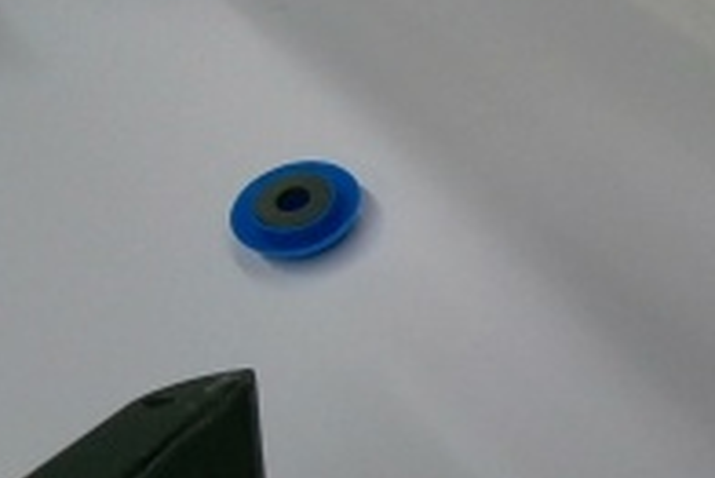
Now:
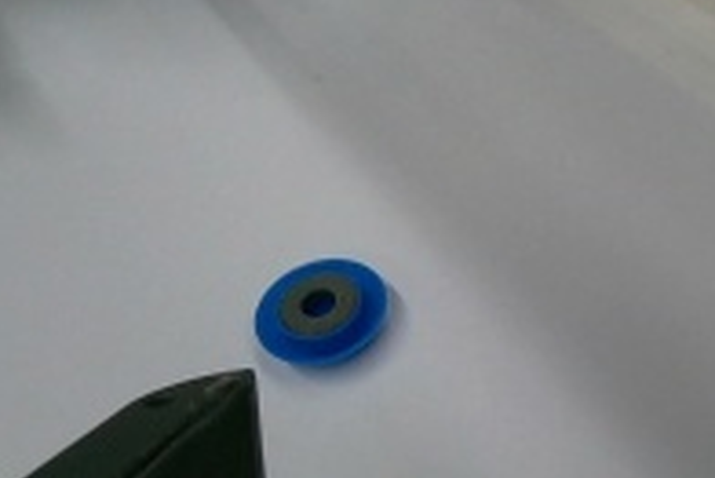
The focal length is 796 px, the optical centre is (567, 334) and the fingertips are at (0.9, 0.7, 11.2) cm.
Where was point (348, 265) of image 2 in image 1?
[322, 166]
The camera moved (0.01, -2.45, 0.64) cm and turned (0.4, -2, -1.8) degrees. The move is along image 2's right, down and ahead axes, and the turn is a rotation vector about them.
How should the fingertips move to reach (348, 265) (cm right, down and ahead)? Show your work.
Match in image 1: (322, 166)
Lens distortion: small
With the camera's turn undone = (322, 166) rotated by (-0.4, 2, 1.8) degrees = (358, 166)
Parallax in y = 166 - 265 = -99 px
Pixels from centre = 166 - 334 = -168 px
Depth = (focal length × move down - pixels from centre × move ahead) / parallax = (796 × (-2.45) - (-168) × 0.64) / (-99) = (-1950.2 - (-107.52)) / (-99) = -1842.68 / (-99) = 18.6 cm
Right of the camera = (x - centre x) × depth / focal length = (348 - 567) × 18.6 / 796 = -5.1 cm
Down from the camera = (y - centre y) × depth / focal length = (265 - 334) × 18.6 / 796 = -1.6 cm
From the fingertips = (right, down, depth) - fingertips = (-5.1, -1.6, 18.6) - (0.9, 0.7, 11.2) = (-6.0, -2.3, 7.4) cm
Between the fingers? no
